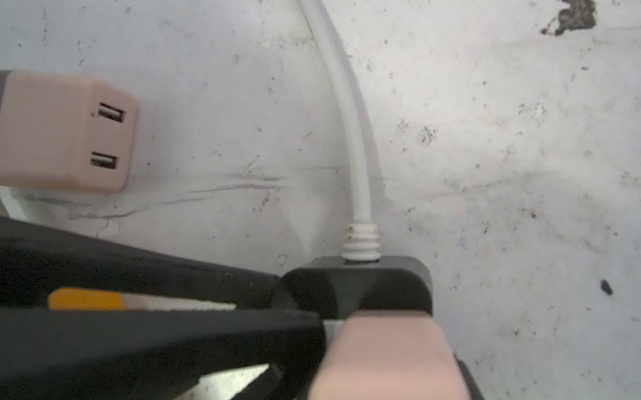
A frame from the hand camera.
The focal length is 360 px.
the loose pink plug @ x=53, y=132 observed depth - 149 millimetres
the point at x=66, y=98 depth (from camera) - 149 millimetres
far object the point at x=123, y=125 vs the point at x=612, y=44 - the point at x=123, y=125
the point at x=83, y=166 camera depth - 150 millimetres
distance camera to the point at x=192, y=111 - 162 millimetres
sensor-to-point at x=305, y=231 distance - 145 millimetres
